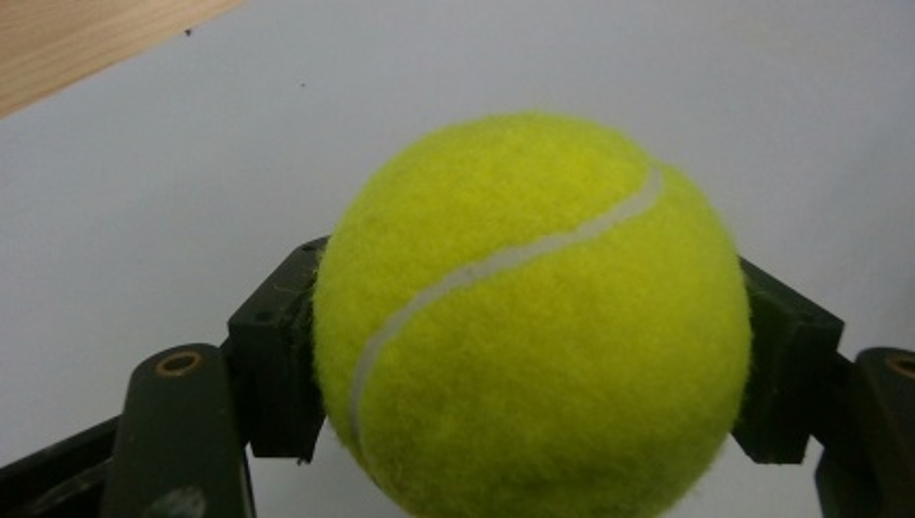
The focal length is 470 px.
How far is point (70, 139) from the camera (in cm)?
18.8
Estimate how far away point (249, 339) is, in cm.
7.2
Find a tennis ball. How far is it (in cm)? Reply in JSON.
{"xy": [529, 324], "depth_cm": 5.5}
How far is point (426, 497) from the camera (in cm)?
6.3
